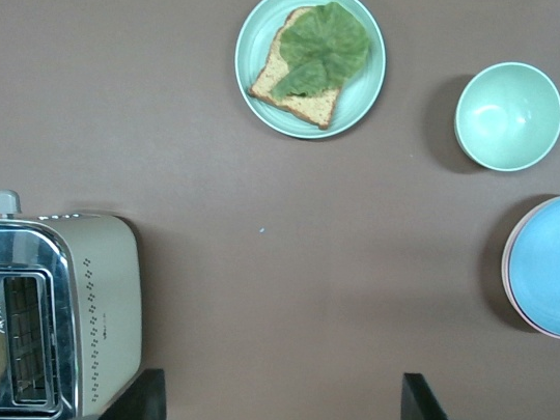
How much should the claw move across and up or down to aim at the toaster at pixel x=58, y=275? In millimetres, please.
Left 247mm, up 7mm.
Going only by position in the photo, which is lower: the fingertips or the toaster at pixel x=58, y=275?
The fingertips.
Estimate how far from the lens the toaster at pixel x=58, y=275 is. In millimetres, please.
409mm.
